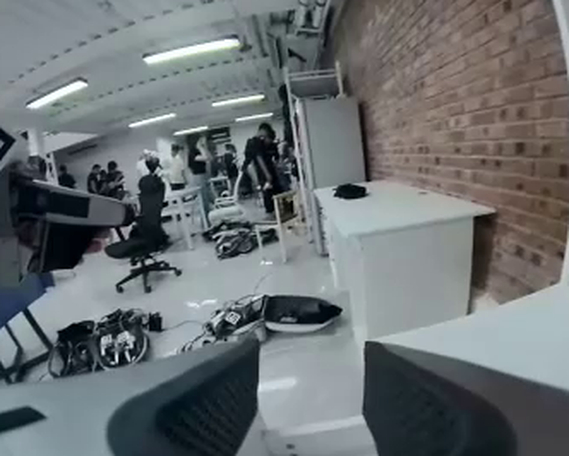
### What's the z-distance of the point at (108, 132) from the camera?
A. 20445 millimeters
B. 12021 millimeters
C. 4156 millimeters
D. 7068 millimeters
C

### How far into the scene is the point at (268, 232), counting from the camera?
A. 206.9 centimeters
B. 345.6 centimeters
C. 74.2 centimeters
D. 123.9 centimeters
B

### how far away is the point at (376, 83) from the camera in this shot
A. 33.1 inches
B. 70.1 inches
B

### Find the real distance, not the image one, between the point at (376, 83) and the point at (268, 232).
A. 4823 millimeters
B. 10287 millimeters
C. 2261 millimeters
C

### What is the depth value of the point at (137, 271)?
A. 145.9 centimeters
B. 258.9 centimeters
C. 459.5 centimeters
B

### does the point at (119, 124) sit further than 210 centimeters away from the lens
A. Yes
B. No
A

